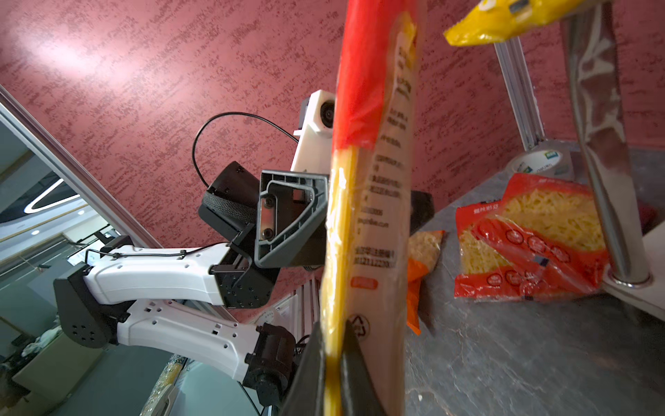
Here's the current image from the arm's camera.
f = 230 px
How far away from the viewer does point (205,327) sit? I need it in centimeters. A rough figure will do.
36cm
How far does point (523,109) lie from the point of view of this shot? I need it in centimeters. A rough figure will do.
62cm
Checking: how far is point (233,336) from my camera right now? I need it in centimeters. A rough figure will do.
38cm
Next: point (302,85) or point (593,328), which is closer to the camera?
Point (593,328)
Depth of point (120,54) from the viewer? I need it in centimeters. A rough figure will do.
50cm
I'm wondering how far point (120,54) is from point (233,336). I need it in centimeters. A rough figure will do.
59cm
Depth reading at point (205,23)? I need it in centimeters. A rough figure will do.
50cm
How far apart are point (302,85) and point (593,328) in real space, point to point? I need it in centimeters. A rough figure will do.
62cm
